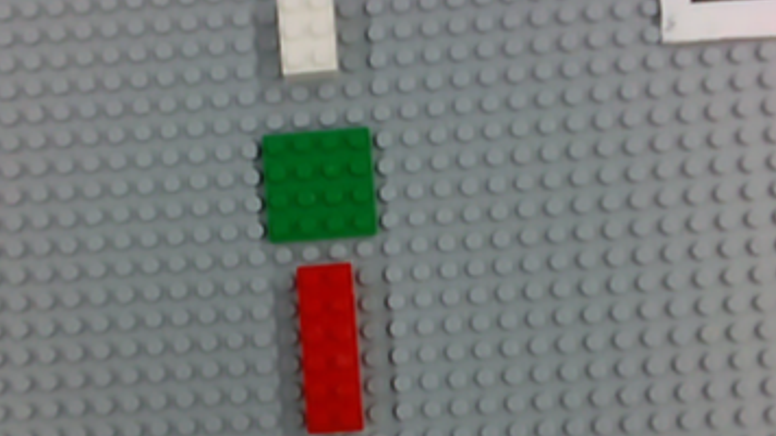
gripper opening for the square green block at (319, 164): 1.2in.
length estimate for the red block at (328, 330): 1.8in.
object width the red block at (328, 330): 0.6in.
